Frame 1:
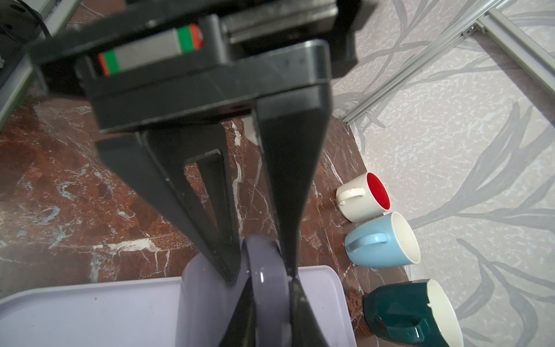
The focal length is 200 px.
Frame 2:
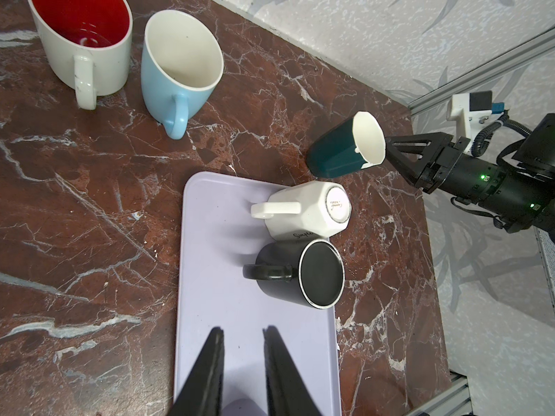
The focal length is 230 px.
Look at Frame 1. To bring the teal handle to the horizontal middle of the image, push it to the left.
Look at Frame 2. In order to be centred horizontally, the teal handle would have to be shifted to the right.
